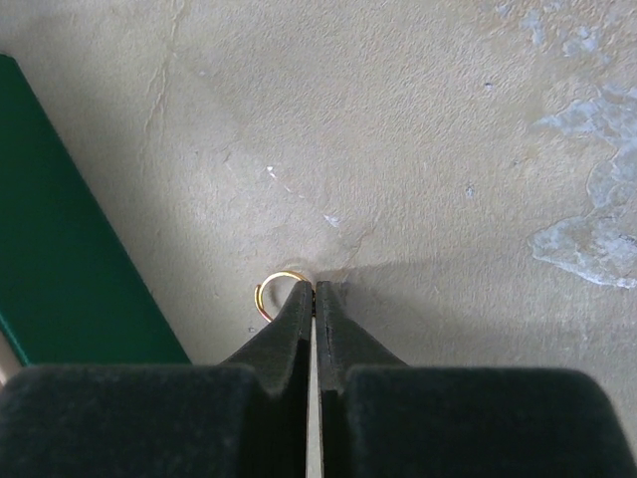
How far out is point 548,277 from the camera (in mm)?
135

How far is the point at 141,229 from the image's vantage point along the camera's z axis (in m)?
0.168

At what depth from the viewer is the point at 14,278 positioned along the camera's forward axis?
0.409ft

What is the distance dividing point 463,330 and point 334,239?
0.053 meters

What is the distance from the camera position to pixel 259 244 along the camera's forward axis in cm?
15.7

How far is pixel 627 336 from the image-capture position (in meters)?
0.132

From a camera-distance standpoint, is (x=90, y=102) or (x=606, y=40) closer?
(x=606, y=40)

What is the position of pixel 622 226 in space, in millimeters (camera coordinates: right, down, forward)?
(91, -4, 128)

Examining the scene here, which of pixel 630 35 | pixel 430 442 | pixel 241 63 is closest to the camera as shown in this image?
pixel 430 442

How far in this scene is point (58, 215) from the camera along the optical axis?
15.0cm

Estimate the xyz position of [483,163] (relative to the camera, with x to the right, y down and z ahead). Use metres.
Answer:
(0.051, -0.023, 0.134)

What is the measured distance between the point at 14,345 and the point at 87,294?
0.030m

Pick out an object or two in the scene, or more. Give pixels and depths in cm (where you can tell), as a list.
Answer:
- box (8,229): 13.1 cm
- thin gold ring (272,292)

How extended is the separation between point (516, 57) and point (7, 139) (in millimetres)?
168

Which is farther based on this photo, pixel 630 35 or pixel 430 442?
pixel 630 35

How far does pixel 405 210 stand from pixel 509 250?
0.114 ft

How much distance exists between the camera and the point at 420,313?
147 millimetres

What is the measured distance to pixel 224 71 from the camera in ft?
0.490
